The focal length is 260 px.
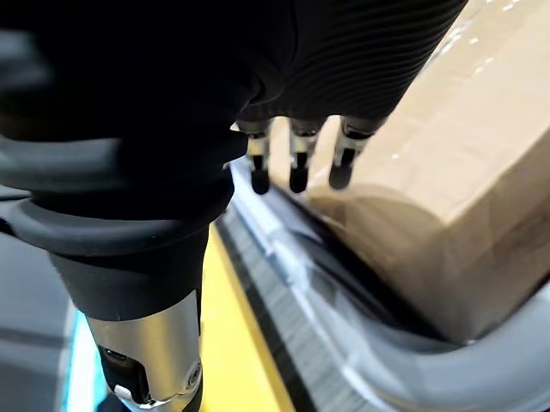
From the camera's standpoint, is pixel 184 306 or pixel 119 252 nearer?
pixel 119 252

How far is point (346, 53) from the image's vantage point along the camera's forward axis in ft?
0.20

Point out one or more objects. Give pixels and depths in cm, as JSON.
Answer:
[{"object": "cardboard box", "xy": [447, 172], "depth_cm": 11.9}]

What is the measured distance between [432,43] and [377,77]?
0.01m

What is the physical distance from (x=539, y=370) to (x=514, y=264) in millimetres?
37

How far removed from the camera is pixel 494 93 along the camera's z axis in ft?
0.47

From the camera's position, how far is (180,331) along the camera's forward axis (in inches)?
3.00

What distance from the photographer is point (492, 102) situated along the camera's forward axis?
0.459 ft

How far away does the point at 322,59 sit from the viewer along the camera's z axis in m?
0.06

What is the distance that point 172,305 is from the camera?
2.72 inches

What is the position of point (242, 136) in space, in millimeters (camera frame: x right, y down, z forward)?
(-7, -20, 64)

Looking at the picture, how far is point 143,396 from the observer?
0.257 feet

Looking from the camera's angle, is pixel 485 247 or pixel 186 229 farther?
pixel 485 247

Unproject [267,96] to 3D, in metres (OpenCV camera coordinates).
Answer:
(0.000, -0.029, 0.062)

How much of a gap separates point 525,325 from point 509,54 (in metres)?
0.15

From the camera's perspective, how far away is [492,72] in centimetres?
15.1

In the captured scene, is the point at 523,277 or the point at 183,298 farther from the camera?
the point at 523,277

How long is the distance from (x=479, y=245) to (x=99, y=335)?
5.25 inches
